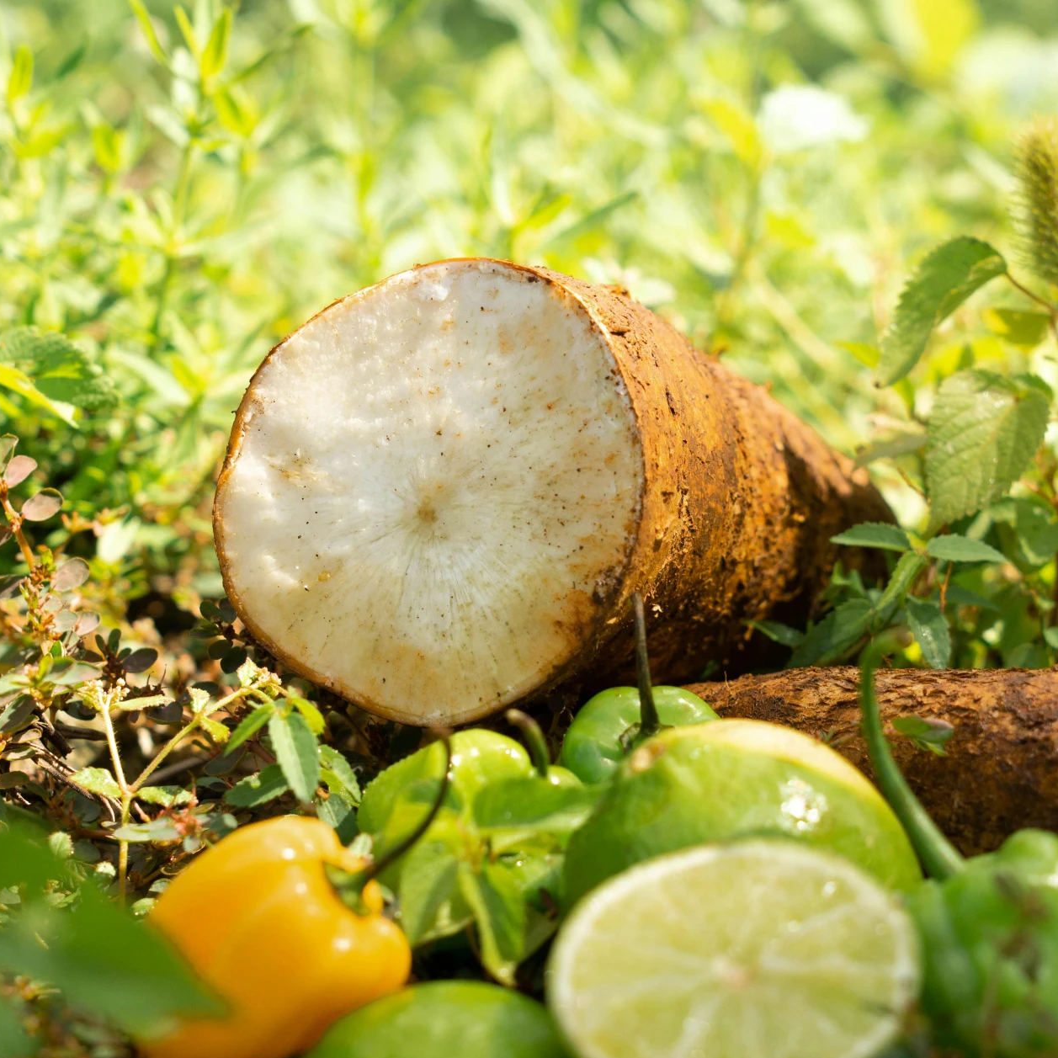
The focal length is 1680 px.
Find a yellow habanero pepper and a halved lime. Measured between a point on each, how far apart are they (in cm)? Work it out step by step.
Yellow habanero pepper: pixel (270, 949), depth: about 24.0 cm
Halved lime: pixel (731, 981), depth: about 22.4 cm
Difference in the image plane: about 6.5 cm
Depth difference = 24.0 - 22.4 = 1.6 cm
Distance = sqrt(difference in the image plane^2 + depth difference^2) = sqrt(6.5^2 + 1.6^2) = 6.7 cm
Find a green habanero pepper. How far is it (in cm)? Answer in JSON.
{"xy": [1014, 932], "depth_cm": 22.2}
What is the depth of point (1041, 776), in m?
0.281
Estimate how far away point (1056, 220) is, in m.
0.324
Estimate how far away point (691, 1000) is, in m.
0.223
